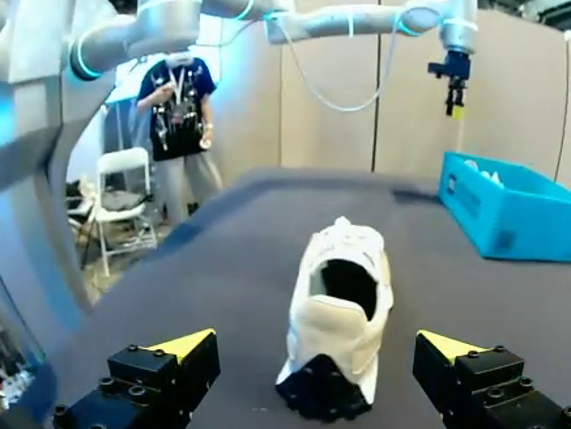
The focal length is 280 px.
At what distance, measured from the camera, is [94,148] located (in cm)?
232.8

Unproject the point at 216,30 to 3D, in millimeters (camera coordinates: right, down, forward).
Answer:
(-555, -1375, 1685)

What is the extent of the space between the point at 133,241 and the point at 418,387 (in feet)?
7.832

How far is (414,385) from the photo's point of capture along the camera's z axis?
216 millimetres

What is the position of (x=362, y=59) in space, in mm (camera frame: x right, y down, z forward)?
(451, -983, 1483)

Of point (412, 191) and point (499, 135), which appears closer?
point (412, 191)

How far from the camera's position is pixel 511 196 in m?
0.360

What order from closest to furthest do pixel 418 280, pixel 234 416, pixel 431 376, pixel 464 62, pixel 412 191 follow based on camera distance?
pixel 431 376 < pixel 234 416 < pixel 418 280 < pixel 464 62 < pixel 412 191

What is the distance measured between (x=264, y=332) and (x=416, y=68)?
1758 millimetres

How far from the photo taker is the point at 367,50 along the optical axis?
56.68 inches

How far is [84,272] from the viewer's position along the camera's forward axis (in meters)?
1.744

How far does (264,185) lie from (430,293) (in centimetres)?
61.4

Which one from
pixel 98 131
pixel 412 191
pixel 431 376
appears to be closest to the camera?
pixel 431 376

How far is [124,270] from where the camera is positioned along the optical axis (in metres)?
1.780

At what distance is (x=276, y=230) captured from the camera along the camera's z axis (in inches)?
21.76

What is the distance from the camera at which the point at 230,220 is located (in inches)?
24.09

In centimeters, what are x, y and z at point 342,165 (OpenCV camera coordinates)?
(39.0, -34.1, 184.7)

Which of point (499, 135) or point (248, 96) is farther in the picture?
point (248, 96)

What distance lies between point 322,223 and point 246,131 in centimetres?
174.4

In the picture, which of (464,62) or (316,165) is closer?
(464,62)

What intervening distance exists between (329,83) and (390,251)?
1529 millimetres

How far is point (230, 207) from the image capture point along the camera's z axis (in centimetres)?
68.3

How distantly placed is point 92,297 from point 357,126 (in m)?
2.113
